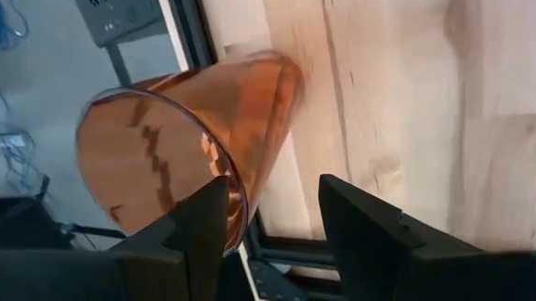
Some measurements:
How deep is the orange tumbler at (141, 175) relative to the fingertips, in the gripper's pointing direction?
~4.0 centimeters
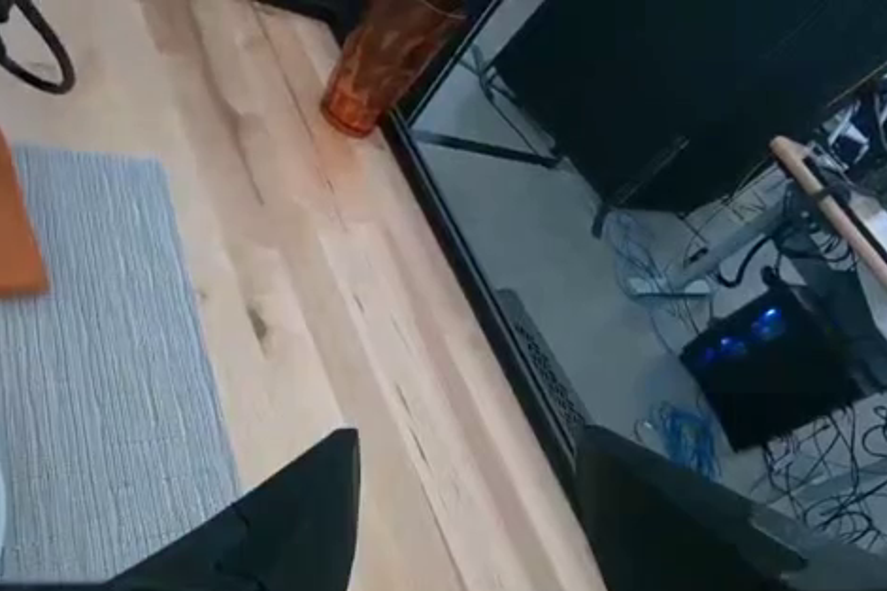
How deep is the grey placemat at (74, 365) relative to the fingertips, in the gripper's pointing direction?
~23.0 centimeters
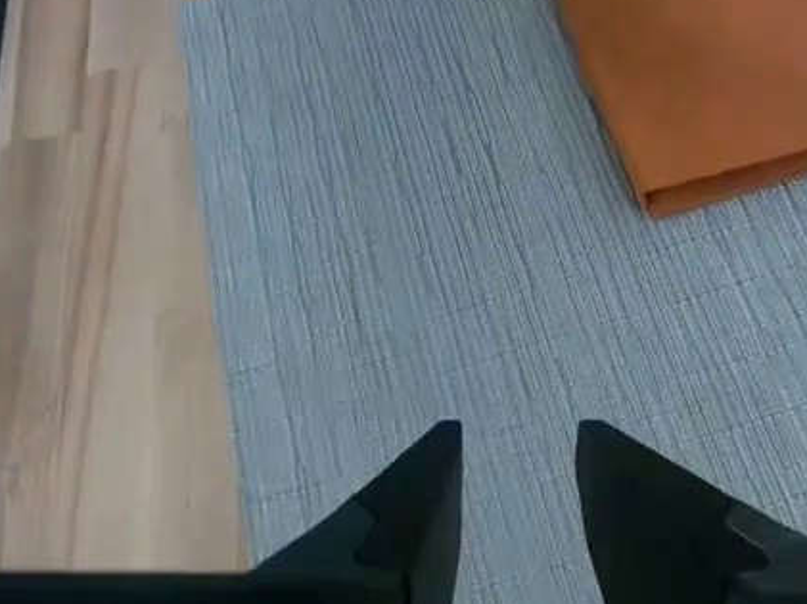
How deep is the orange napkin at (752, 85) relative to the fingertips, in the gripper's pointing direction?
~18.8 centimeters
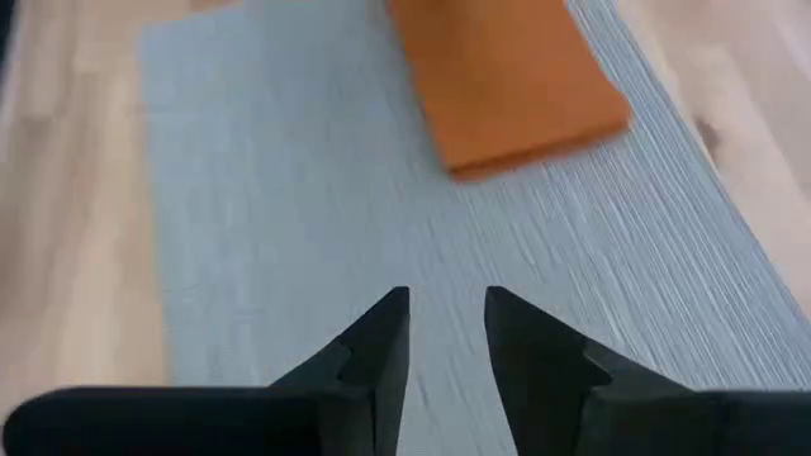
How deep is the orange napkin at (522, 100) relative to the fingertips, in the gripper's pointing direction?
~18.2 centimeters
